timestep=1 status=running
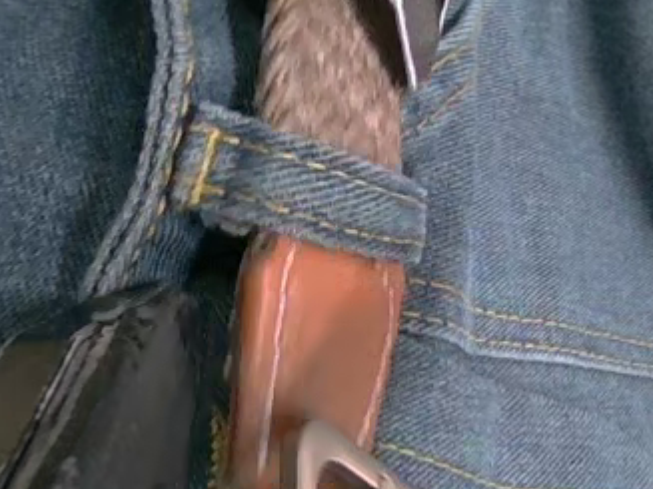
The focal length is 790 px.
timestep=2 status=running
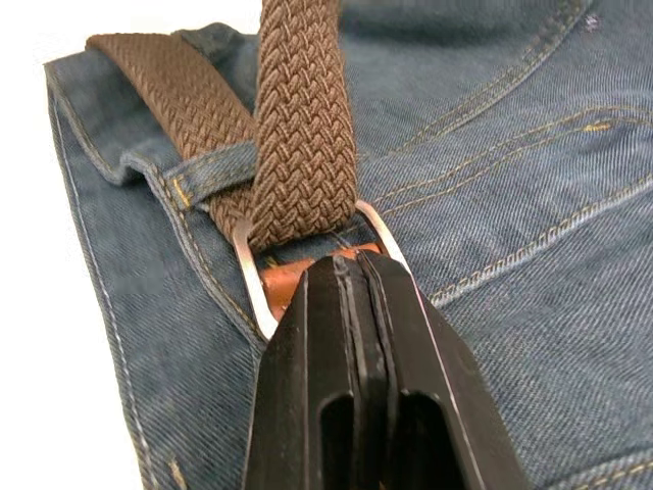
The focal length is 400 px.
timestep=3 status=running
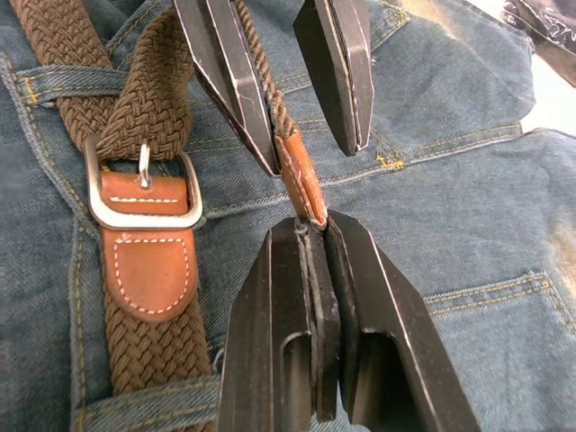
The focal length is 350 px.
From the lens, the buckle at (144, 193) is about thirteen centimetres away.
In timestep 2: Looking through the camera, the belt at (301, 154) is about ten centimetres away.
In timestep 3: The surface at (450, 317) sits eighteen centimetres from the camera.
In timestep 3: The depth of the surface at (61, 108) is thirteen centimetres.
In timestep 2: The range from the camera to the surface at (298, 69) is ten centimetres.
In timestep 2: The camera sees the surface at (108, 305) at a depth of eleven centimetres.
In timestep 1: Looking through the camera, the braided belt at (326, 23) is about eleven centimetres away.
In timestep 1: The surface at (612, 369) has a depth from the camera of nineteen centimetres.
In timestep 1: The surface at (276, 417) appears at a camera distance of ten centimetres.
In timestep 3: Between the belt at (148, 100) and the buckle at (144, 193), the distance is three centimetres.
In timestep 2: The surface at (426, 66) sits twenty centimetres from the camera.
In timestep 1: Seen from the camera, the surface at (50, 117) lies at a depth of ten centimetres.
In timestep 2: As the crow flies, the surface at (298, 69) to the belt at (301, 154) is two centimetres.
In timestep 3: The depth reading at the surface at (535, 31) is forty centimetres.
